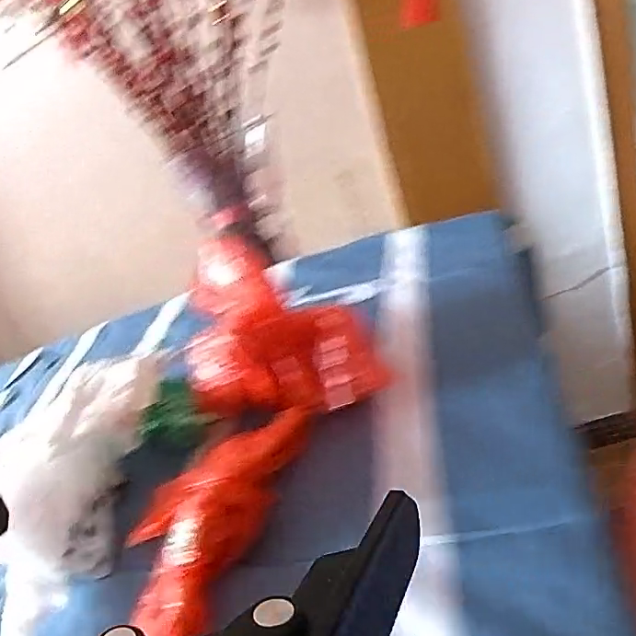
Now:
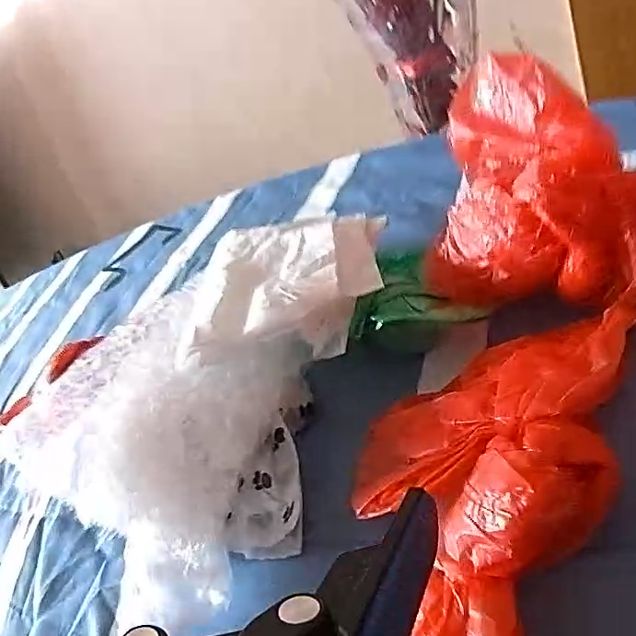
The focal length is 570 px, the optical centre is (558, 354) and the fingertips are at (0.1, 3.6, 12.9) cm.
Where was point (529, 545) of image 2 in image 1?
[205, 563]
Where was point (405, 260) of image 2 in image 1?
[180, 383]
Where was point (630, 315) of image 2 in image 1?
[298, 411]
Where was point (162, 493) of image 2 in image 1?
[32, 541]
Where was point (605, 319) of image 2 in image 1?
[282, 415]
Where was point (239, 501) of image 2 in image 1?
[75, 544]
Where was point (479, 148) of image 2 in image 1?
[206, 306]
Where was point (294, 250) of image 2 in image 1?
[108, 381]
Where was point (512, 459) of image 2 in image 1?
[198, 510]
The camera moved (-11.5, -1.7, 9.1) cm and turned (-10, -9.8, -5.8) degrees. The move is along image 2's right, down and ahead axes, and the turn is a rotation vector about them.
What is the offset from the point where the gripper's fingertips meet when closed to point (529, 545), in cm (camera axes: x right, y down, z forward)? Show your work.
In image 1: (205, 563)
Lens distortion: too large to triangulate
Depth by eye ≈ 14.5 cm
Right of the camera ≈ -0.8 cm
Down from the camera ≈ 5.1 cm
Offset = (right, down, depth) − fingertips = (-0.8, 5.1, 14.5) − (0.1, 3.6, 12.9) = (-0.9, 1.5, 1.6) cm
Is that point where the fingertips would close? maybe
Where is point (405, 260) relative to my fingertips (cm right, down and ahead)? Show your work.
In image 1: (180, 383)
Lens distortion: too large to triangulate
Depth by eye ≈ 26.7 cm
Right of the camera ≈ -7.4 cm
Down from the camera ≈ -4.5 cm
Offset = (right, down, depth) − fingertips = (-7.4, -4.5, 26.7) − (0.1, 3.6, 12.9) = (-7.5, -8.1, 13.8) cm
Is that point where the fingertips would close? no
